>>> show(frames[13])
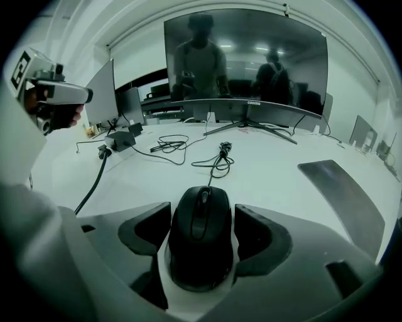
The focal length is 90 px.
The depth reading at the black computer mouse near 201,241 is 3 inches.
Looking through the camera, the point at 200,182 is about 6 inches away.
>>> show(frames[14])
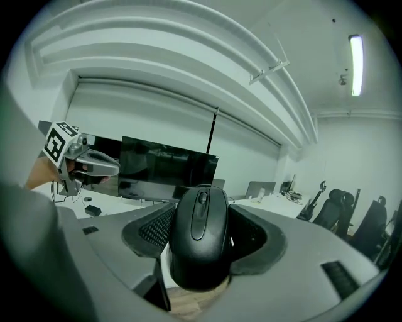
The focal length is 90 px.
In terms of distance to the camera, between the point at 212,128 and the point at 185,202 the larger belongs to the point at 212,128.
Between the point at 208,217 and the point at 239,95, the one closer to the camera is the point at 208,217.
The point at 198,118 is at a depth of 42 inches.
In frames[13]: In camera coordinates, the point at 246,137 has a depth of 12 inches.
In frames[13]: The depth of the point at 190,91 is 12 inches.
